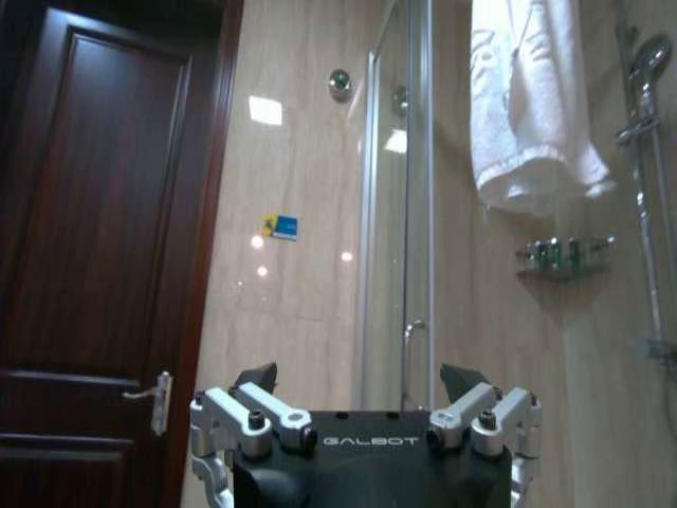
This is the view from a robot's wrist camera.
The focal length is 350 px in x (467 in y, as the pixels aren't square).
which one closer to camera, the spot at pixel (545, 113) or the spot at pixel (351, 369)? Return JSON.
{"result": "spot at pixel (545, 113)"}
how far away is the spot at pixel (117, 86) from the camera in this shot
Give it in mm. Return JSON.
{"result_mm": 1266}
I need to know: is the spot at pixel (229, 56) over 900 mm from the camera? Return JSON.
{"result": true}
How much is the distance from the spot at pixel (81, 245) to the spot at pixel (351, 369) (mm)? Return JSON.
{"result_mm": 954}
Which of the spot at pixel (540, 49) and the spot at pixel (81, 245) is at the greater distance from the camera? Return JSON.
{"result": "spot at pixel (81, 245)"}
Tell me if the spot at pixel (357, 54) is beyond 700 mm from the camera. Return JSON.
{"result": true}
